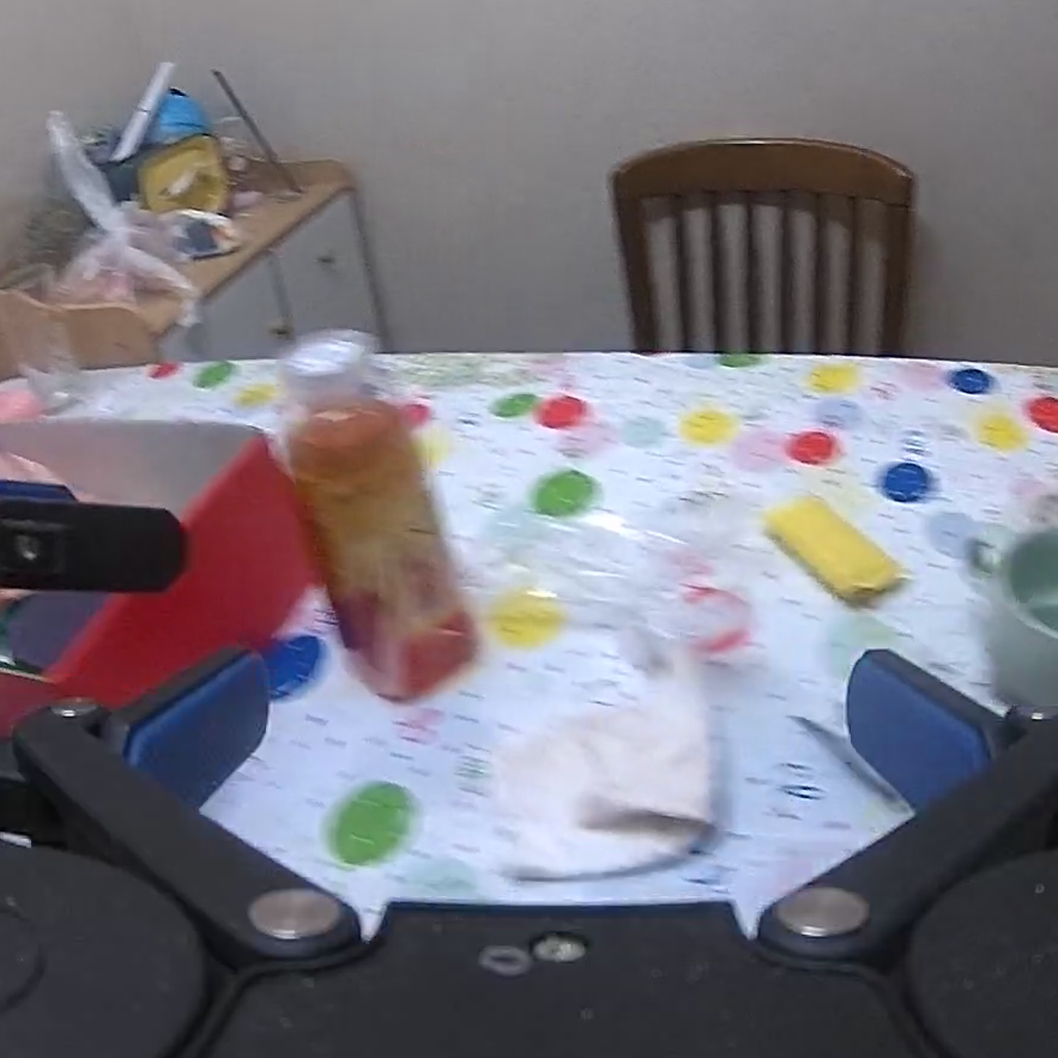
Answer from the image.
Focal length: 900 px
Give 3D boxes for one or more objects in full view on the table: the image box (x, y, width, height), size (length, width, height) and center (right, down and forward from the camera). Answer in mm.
- white cloth: [494, 642, 220, 236], [107, 102, 25], [33, 105, 400] mm

